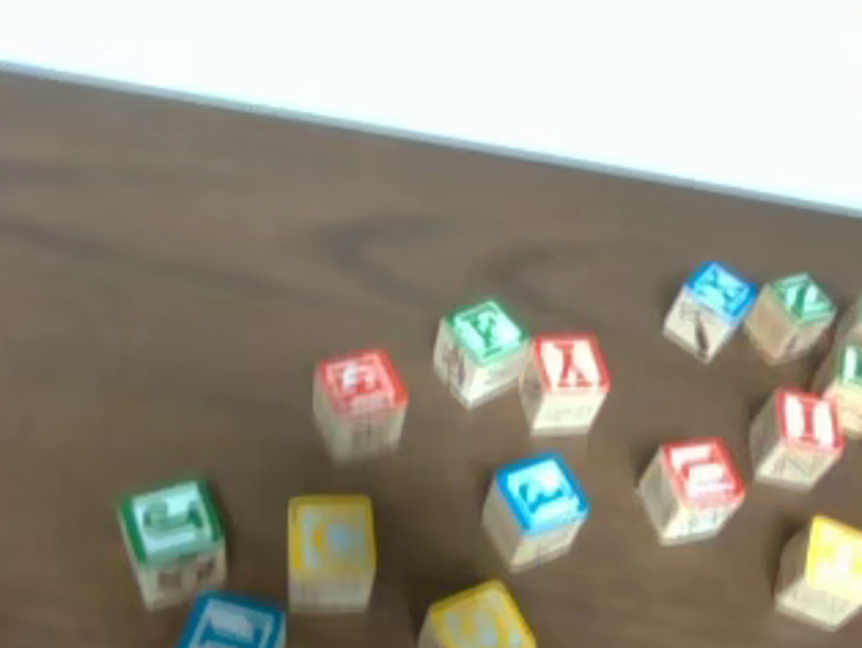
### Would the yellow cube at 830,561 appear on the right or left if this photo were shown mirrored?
left

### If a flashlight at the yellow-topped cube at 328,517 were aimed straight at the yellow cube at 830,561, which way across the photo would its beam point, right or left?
right

